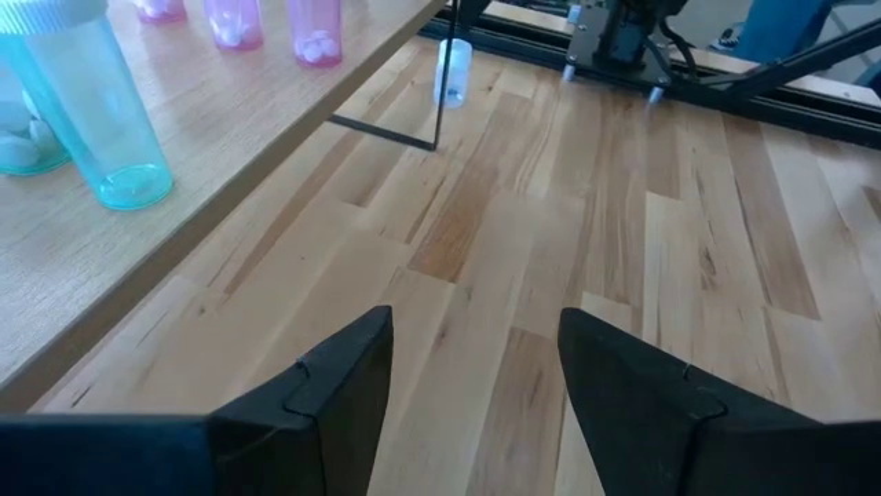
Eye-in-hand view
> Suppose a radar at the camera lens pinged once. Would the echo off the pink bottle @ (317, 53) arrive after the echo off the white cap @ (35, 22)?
Yes
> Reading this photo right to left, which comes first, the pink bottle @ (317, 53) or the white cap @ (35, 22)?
The pink bottle
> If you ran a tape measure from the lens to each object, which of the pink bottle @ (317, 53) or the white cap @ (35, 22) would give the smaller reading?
The white cap
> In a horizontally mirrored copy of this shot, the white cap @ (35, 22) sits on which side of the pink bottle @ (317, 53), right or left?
Right
